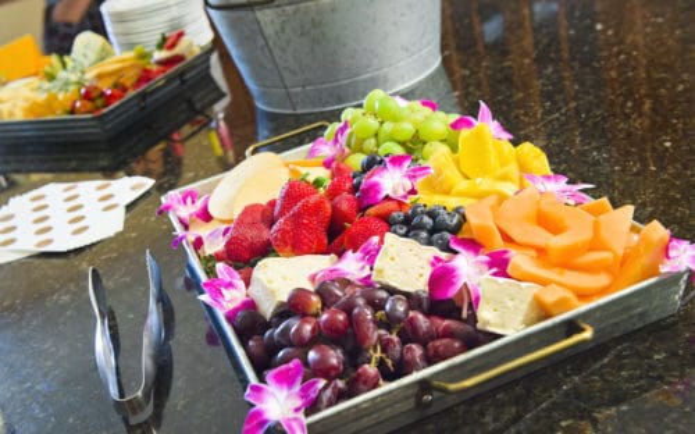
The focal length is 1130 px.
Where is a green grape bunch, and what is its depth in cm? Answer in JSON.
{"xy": [395, 128], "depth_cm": 113.1}
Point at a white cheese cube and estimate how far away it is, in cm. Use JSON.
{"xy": [282, 278], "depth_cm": 85.4}
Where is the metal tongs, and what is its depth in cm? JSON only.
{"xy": [149, 348], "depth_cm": 91.1}
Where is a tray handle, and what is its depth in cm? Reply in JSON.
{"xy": [517, 362], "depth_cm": 76.6}
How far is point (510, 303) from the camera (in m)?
0.79
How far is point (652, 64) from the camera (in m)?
1.36
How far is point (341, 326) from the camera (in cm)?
79.4
